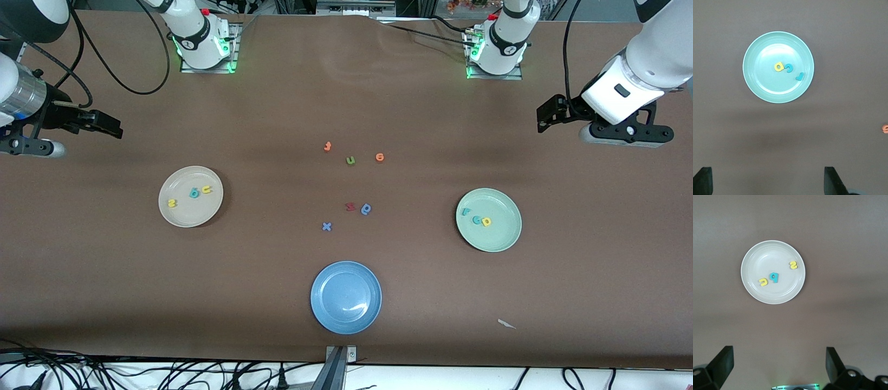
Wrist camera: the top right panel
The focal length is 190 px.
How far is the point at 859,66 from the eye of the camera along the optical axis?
567 mm

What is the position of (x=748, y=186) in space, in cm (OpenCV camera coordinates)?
(-13.8, 29.0, 60.4)

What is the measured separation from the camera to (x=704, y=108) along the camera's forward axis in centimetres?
55.5

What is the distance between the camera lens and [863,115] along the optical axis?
0.59m

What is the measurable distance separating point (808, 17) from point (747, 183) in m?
0.54

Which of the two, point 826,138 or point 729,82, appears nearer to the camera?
point 729,82

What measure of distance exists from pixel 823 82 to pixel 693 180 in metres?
0.48

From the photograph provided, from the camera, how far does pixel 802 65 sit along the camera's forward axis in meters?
0.55

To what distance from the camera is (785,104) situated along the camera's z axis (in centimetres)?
56.9

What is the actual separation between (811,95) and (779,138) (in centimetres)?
16.5

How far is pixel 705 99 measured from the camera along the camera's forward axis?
1.809 feet

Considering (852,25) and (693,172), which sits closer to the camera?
(852,25)

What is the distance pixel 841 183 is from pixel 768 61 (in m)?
0.46

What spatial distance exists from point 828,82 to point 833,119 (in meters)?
0.12

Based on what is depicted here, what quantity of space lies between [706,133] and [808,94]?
1.090ft

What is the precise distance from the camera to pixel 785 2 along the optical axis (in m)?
0.52

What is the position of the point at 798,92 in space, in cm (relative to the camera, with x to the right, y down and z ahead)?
(2.1, -1.3, 54.8)

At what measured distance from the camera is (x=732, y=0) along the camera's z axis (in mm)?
514

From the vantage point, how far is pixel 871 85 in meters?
0.58

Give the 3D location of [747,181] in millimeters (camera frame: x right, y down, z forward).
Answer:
(-138, 270, 601)

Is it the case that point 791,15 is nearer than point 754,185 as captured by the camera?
Yes
